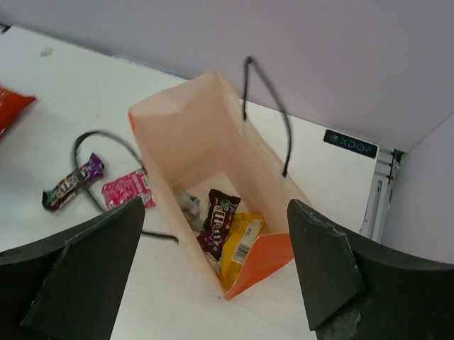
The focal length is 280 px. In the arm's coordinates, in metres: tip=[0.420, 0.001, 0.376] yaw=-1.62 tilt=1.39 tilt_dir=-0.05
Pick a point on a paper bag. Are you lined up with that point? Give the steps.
Paper bag: at (193, 134)
Spot straight below the gripper: (221, 284)
Error right in the image ≈ -0.038 m
Error up in the image ≈ 0.166 m
Image right, in the arm's axes = (cos(yaw), sin(yaw)) = (cos(-1.62), sin(-1.62)) = (-0.049, -0.999)
Image up, in the arm's axes = (-sin(yaw), cos(yaw)) = (0.999, -0.049)
Move = error right × image right + error up × image up = -0.038 × (-0.049, -0.999) + 0.166 × (0.999, -0.049) = (0.168, 0.030) m
Goal = tip + move = (0.420, 0.001) + (0.168, 0.030) = (0.588, 0.031) m
Length of the move = √(0.168² + 0.030²) = 0.171 m
Lined up (within 0.02 m)? 0.171 ≥ 0.02, so no
